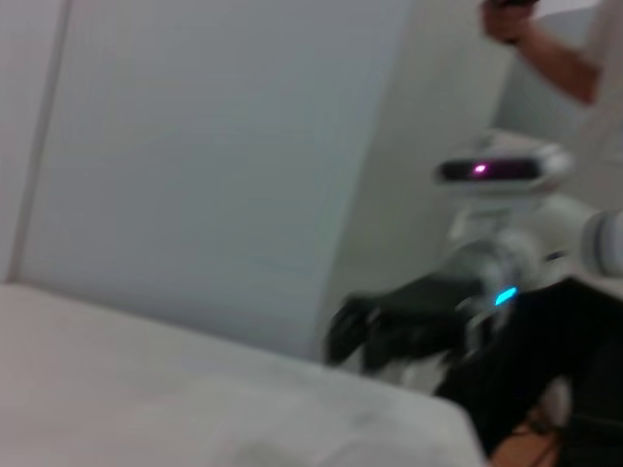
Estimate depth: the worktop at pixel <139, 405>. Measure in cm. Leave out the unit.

56.6

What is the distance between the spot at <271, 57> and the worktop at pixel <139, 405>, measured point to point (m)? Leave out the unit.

0.425

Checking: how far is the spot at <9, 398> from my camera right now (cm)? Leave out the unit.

52.4

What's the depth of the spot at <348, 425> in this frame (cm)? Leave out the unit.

63.0

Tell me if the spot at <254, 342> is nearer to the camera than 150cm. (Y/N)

Y

